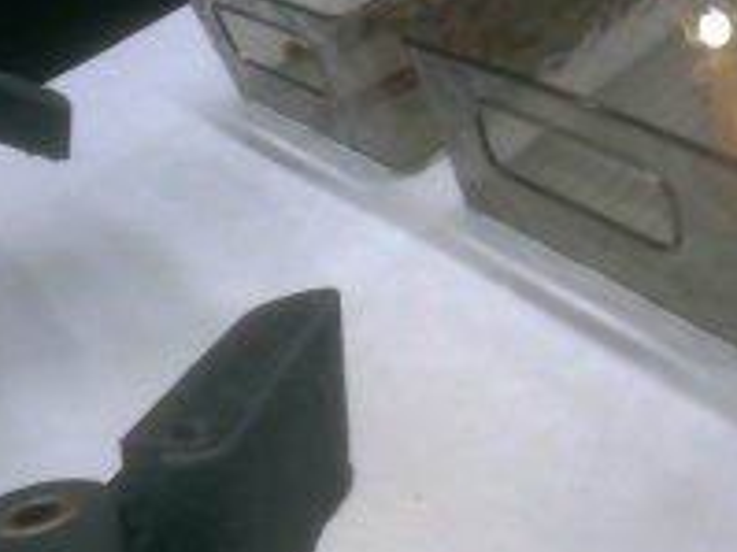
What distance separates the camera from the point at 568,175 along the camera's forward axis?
31.4cm

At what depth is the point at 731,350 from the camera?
234 millimetres

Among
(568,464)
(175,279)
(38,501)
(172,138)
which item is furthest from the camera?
(172,138)

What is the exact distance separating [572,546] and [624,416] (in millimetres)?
43

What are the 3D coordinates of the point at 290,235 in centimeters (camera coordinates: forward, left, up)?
(35.2, 3.1, 1.7)

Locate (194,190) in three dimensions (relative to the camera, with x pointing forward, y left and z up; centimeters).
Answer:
(40.1, 7.9, 4.0)

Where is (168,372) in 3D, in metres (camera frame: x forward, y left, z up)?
(0.318, 0.072, -0.036)

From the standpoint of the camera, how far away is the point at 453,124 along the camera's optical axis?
0.289 meters

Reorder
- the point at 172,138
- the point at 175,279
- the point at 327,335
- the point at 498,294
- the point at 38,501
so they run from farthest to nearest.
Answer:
the point at 172,138 > the point at 175,279 > the point at 498,294 > the point at 327,335 > the point at 38,501

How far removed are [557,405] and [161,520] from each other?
0.192 m

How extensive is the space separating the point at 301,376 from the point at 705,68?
294 millimetres

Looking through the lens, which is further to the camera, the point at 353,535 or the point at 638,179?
the point at 638,179

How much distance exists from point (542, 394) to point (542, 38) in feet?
0.505

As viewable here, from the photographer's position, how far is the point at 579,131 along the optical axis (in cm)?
22.8

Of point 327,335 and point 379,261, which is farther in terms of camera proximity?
point 379,261

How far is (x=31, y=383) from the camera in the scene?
1.120 feet

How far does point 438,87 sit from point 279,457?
0.723 ft

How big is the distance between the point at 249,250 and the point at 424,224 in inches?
3.01

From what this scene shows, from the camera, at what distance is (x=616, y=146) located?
21.7 centimetres

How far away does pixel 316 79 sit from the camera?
1.180 feet

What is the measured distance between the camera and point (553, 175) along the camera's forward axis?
0.317m

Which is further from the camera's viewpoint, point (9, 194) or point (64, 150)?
point (9, 194)

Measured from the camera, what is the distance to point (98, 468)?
29.5 centimetres
